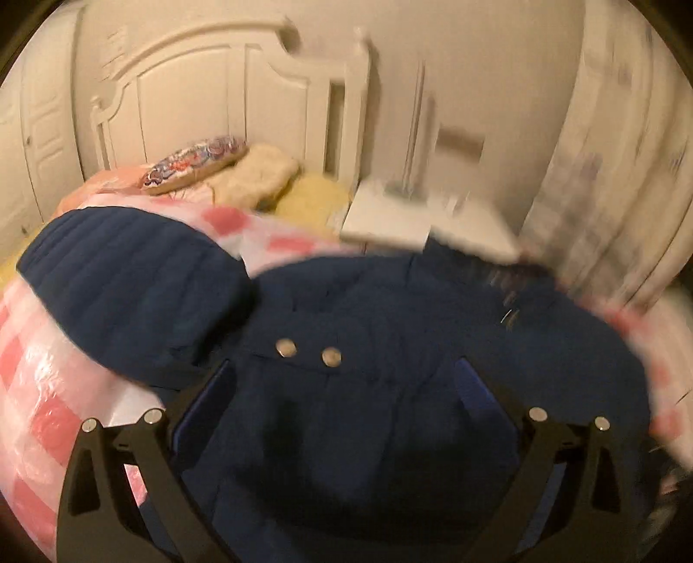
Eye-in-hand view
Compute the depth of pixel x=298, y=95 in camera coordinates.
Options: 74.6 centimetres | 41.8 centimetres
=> 74.6 centimetres
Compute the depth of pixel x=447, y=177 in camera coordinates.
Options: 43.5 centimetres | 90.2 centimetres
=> 90.2 centimetres
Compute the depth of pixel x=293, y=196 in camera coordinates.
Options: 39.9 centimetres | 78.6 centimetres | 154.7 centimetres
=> 78.6 centimetres
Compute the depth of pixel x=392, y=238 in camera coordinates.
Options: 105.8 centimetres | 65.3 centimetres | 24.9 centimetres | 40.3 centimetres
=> 65.3 centimetres
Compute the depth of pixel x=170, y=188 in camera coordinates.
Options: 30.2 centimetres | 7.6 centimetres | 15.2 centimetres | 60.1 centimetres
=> 60.1 centimetres
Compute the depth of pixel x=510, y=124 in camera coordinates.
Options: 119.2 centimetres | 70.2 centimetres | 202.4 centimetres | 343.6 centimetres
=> 70.2 centimetres
